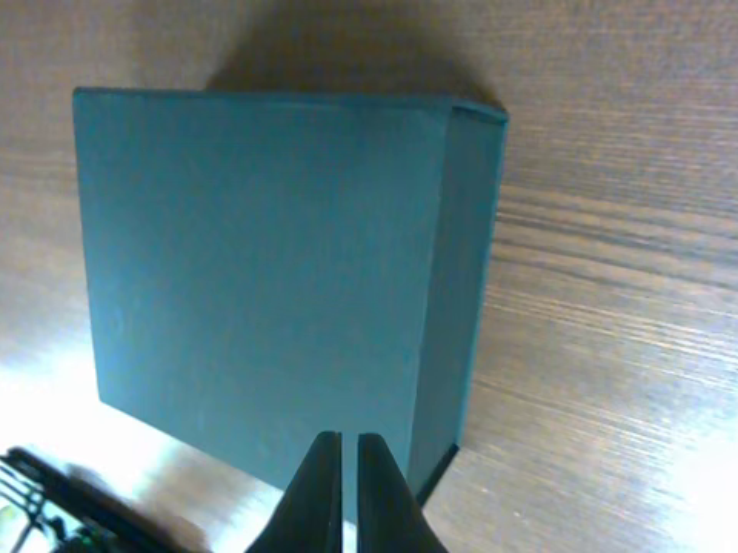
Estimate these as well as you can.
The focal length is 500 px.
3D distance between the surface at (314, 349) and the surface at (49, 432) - 18.3 inches.
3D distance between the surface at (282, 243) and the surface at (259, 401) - 3.1 inches.
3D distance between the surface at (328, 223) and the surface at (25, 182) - 15.2 inches.
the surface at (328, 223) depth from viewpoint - 7.5 inches.
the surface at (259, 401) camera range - 9.1 inches.
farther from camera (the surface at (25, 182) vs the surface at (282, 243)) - The surface at (25, 182).
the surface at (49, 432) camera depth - 20.4 inches.
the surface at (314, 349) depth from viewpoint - 8.2 inches.
